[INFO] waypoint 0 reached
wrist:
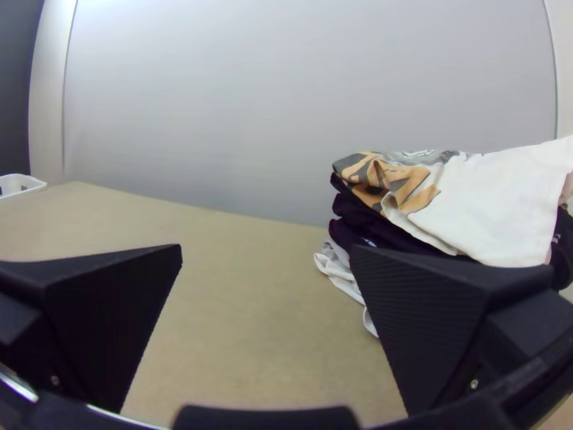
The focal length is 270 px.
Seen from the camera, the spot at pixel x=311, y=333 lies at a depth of 276 millimeters.
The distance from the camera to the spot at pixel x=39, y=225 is 404 millimeters.
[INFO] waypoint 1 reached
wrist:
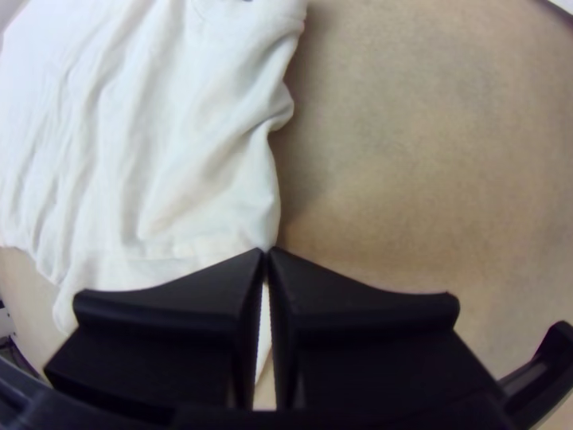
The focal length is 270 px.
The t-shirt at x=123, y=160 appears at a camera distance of 139 millimeters.
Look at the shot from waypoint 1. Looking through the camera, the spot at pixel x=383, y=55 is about 107 millimeters away.
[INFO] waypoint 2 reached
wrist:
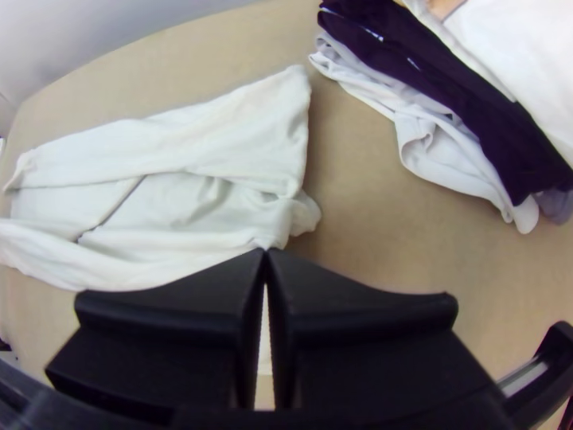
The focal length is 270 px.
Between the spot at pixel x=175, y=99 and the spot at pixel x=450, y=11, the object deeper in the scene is the spot at pixel x=175, y=99.
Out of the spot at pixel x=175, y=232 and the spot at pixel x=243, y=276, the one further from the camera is the spot at pixel x=175, y=232.
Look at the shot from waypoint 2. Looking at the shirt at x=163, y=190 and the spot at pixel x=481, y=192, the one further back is the shirt at x=163, y=190.
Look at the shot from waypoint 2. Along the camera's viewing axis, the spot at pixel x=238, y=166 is 247 millimeters out.
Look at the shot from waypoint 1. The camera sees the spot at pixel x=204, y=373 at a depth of 34 millimeters.
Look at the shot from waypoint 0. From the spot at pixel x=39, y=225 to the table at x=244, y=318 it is 492 millimeters.
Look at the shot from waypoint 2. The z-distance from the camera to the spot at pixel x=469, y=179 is 203 millimeters.
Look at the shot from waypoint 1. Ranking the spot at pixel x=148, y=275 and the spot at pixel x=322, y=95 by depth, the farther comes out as the spot at pixel x=148, y=275.
